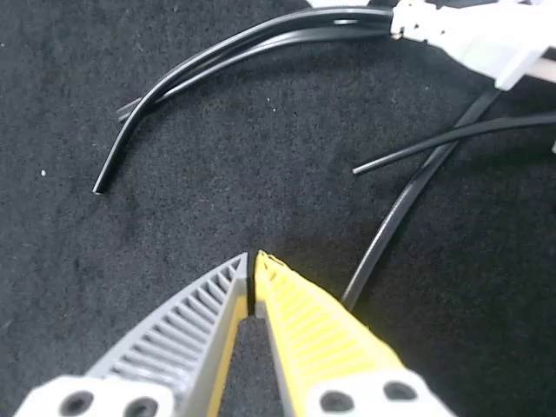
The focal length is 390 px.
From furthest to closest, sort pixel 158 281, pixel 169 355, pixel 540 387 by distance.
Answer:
pixel 158 281 → pixel 540 387 → pixel 169 355

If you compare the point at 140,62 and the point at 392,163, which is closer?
the point at 392,163

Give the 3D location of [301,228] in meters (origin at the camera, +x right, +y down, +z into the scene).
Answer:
(0.011, 0.009, 0.135)

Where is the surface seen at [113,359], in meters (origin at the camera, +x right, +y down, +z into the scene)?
(-0.033, 0.033, 0.083)

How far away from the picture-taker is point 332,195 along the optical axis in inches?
5.23

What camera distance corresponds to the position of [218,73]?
0.144 meters

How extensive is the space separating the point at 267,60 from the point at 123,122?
59 mm

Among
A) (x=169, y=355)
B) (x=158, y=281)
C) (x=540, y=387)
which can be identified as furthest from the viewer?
(x=158, y=281)

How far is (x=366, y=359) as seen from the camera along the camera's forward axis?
0.083 m

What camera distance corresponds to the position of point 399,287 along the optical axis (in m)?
0.127

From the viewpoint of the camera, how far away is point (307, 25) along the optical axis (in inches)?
5.28

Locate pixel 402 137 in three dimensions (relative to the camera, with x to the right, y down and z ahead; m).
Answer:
(0.044, -0.021, 0.129)

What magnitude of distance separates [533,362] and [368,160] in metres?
0.078

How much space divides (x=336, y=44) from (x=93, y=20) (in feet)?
0.317

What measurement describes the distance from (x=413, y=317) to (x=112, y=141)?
124 mm

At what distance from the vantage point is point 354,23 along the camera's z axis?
0.132m

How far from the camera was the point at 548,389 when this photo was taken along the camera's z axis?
11.6 centimetres

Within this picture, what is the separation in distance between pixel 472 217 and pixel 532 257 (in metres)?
0.020

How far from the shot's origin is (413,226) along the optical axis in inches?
4.97

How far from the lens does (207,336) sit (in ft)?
0.297

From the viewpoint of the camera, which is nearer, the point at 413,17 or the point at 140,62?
the point at 413,17

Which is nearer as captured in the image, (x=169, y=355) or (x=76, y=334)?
(x=169, y=355)

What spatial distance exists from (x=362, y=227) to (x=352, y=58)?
0.057 metres
